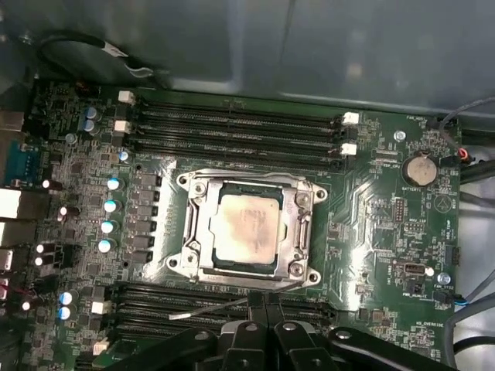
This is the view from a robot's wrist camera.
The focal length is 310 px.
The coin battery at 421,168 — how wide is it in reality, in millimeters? I'd put it at 24 mm.
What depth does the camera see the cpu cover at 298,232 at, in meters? The cpu cover at 298,232 sits about 0.20 m away.
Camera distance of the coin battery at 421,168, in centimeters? 20 cm from the camera.
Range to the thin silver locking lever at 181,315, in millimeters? 196 mm.
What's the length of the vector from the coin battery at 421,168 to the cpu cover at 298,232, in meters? Straight line: 0.09 m.
